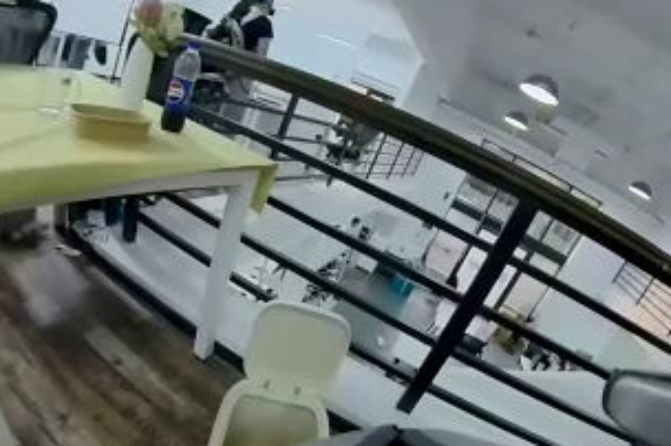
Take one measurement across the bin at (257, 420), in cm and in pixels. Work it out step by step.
True size ≈ 19.5 cm
Opposite edges: (236, 382), (324, 404)
Size in the image = √((324 - 236)² + (404 - 382)²) = 91 px
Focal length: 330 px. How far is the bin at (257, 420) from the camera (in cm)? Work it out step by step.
Distance from the camera = focal length · true size / size in the image = 330 · 19.5 / 91 = 70.7 cm
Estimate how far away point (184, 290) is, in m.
1.250
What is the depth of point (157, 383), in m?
0.940
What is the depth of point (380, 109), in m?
0.873
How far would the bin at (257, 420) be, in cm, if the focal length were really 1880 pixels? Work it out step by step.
Distance from the camera = focal length · true size / size in the image = 1880 · 19.5 / 91 = 402.9 cm
